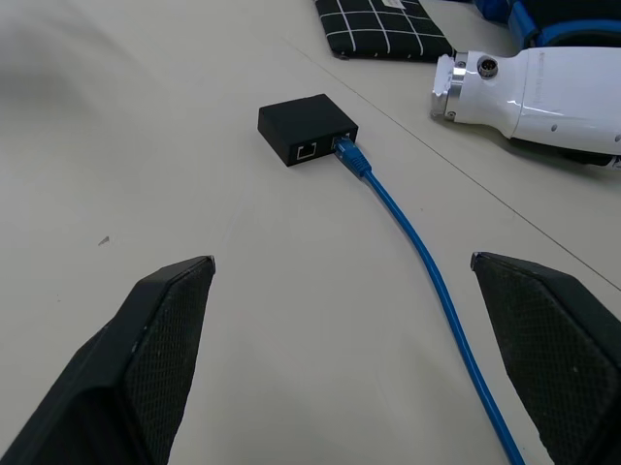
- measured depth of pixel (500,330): 8.9 cm
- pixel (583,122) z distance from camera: 26.1 cm
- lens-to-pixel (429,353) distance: 17.7 cm
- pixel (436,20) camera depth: 45.1 cm
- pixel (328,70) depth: 34.6 cm
